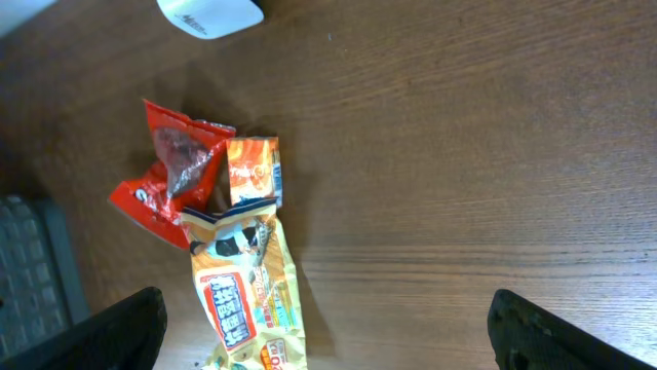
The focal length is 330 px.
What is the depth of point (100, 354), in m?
0.069
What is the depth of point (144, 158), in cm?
44.6
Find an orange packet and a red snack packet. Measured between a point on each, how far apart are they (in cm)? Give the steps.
Orange packet: pixel (254, 155), depth: about 33.4 cm
Red snack packet: pixel (175, 186), depth: about 36.1 cm
Offset in the image plane: about 9.7 cm
Depth offset = 36.1 - 33.4 = 2.7 cm
Total distance = sqrt(offset in the image plane^2 + depth offset^2) = sqrt(9.7^2 + 2.7^2) = 10.1 cm
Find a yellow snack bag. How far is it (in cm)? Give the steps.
Position in the image: (242, 265)
Edge pixels: (199, 296), (295, 281)
Size in pixels = sqrt((295 - 199)^2 + (296 - 281)^2) = 97 px
Physical size: about 10.1 cm
Distance = focal length * physical size / size in pixels = 330 * 10.1 / 97 = 34.4 cm
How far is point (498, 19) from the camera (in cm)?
26.1
